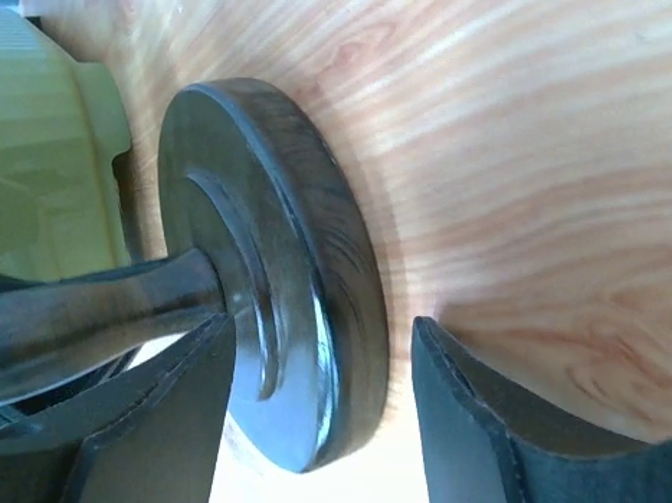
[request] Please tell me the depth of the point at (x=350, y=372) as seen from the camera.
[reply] 16.6 centimetres.
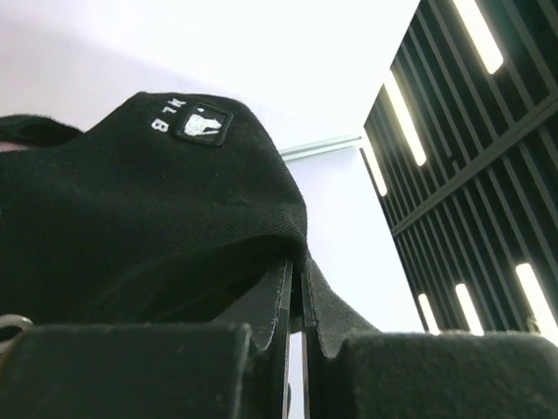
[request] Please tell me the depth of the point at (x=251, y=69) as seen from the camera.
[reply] 65.6 centimetres.
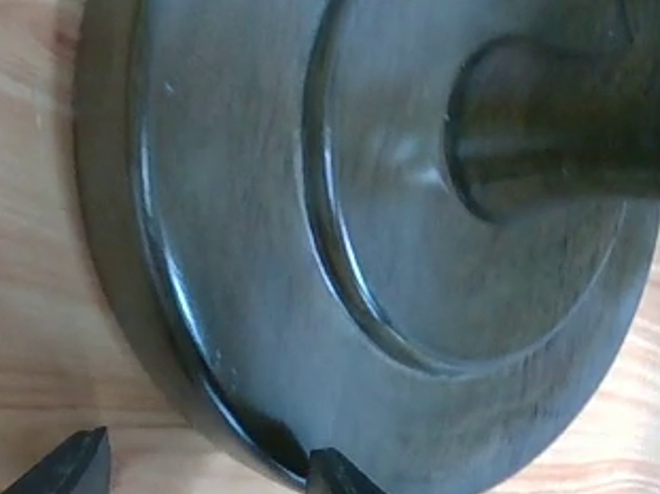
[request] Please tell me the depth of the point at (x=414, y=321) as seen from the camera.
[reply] 15.7 centimetres.
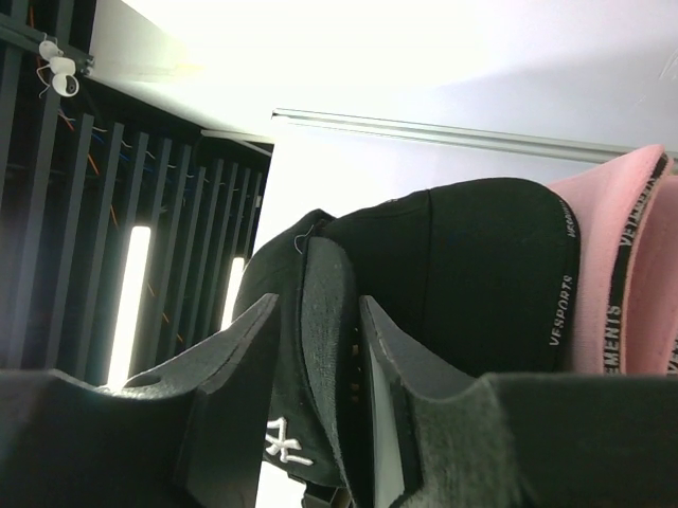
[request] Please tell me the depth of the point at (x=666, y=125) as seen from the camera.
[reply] 60.3 centimetres.
